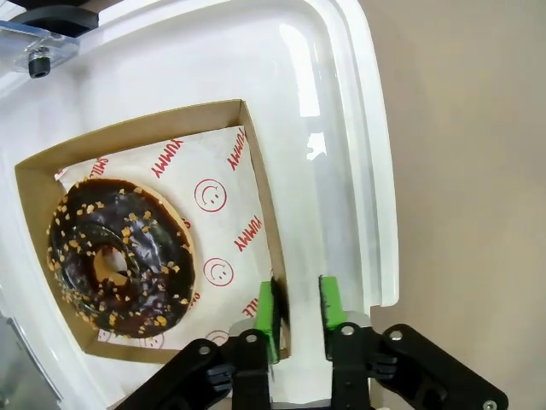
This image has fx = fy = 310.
Operator: What's the range from the camera to the spot at (198, 19)? Tell me briefly.
Robot: Maybe 124 mm.
Operator: What's the depth to the box at (260, 183)? Tell me briefly.
Robot: It's roughly 148 mm from the lens.
Operator: Between the spot at (469, 46) and the spot at (198, 19), how far is it? Tell me briefly.
Robot: It comes to 167 mm.
Operator: Report the point-to-point distance between the spot at (374, 202) and the box at (260, 183). Tell me briefly.
Robot: Just about 58 mm.
